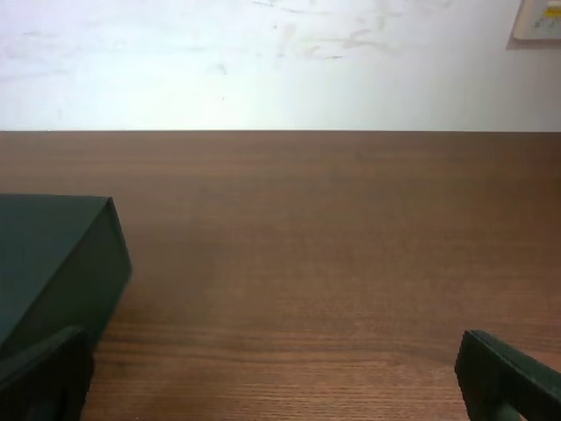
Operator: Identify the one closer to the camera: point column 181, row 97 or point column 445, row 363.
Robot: Point column 445, row 363.
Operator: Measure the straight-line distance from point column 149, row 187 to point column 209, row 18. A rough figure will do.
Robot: 259 millimetres.
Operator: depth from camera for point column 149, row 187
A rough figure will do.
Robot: 468 millimetres.
